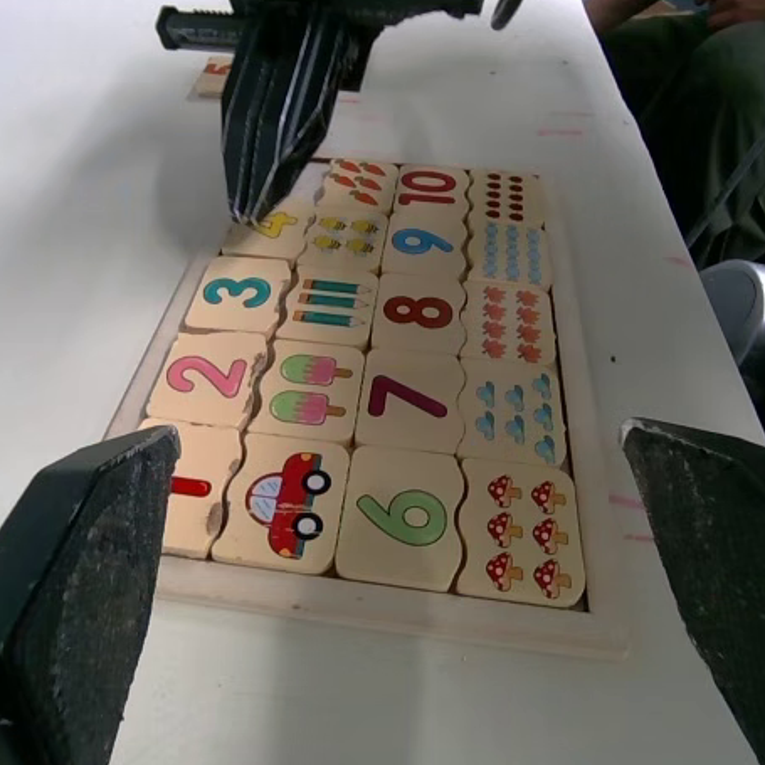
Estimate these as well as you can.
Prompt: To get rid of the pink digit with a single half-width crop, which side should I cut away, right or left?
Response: Left

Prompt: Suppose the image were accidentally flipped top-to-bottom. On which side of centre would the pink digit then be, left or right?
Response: Left

